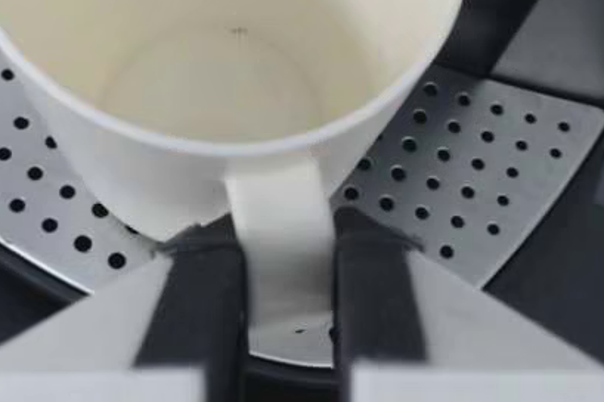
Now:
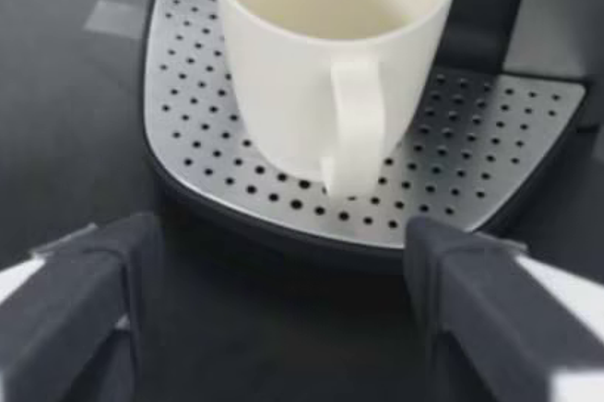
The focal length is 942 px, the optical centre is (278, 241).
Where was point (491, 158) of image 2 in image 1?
[457, 222]
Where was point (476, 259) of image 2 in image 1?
on the gripper
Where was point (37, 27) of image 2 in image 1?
out of view
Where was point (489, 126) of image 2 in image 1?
[461, 165]
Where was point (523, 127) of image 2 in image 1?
[511, 173]
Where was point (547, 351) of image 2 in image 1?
on the gripper
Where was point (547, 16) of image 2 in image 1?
[578, 15]
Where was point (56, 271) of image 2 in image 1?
on the gripper
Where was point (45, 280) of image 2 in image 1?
on the gripper
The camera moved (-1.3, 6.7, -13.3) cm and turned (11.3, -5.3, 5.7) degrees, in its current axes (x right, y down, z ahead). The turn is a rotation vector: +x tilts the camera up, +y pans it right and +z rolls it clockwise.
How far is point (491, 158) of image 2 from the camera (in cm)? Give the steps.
Match in image 1: (457, 222)
Lens distortion: small
With the camera's turn undone = (457, 222) rotated by (-11.3, 5.3, -5.7) degrees = (559, 388)
Parallax in y = 388 - 158 = 230 px
Pixels from centre = 388 - 241 = 147 px
Depth = (focal length × move down - pixels from centre × move ahead) / parallax = (942 × 6.7 - 147 × (-13.3)) / 230 = (6311.4 - (-1955.1)) / 230 = 8266.5 / 230 = 35.9 cm
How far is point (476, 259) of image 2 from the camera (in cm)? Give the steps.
Match in image 1: it moves with the camera, so can't triangulate
Estimated depth ≈ 9.9 cm
